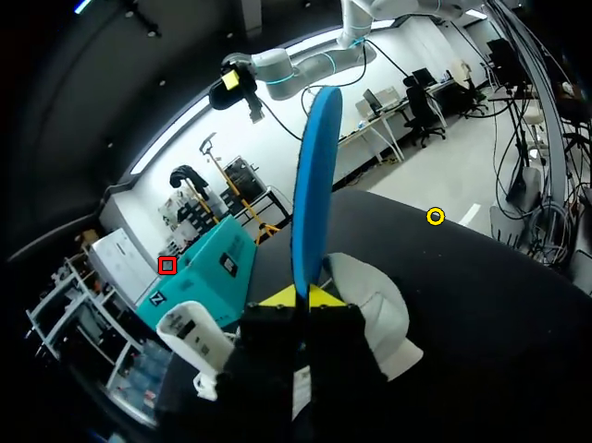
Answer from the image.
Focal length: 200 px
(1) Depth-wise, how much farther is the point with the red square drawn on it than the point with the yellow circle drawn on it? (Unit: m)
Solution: That's about 2.67 m.
